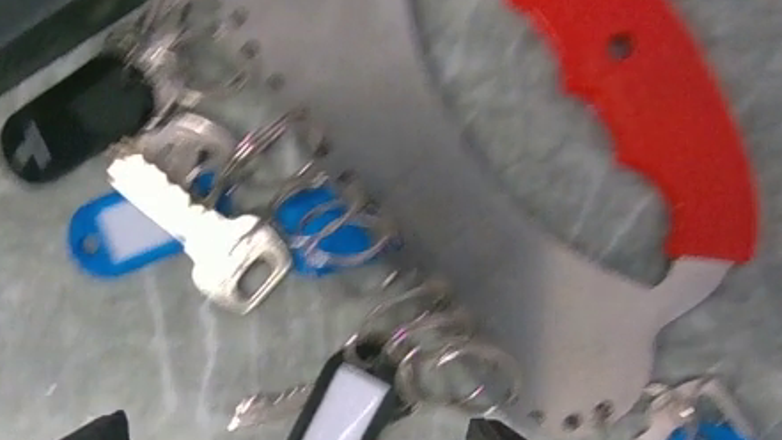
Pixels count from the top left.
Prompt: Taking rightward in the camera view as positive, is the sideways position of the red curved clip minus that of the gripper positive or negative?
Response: positive

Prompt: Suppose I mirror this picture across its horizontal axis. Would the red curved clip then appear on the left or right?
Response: right

